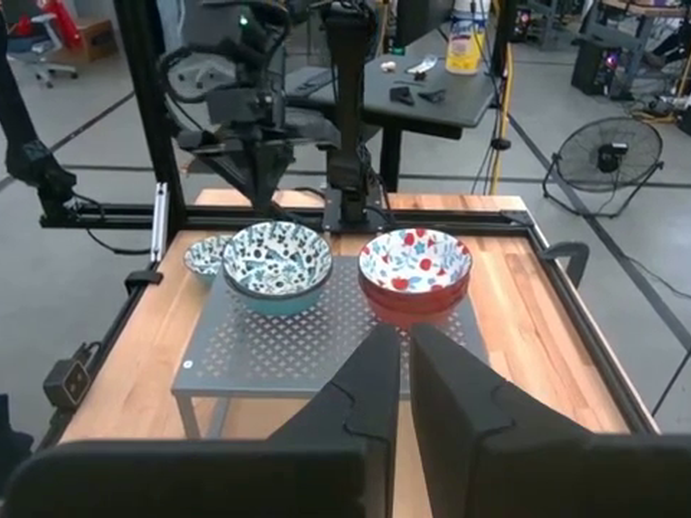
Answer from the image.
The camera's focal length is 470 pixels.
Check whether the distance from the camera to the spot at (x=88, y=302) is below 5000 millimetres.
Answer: yes
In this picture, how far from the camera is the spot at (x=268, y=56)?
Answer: 50.8 centimetres
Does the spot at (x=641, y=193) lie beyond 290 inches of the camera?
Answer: no
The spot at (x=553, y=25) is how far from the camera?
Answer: 582.2 centimetres
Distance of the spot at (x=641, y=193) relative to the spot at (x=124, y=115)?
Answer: 393.4 centimetres
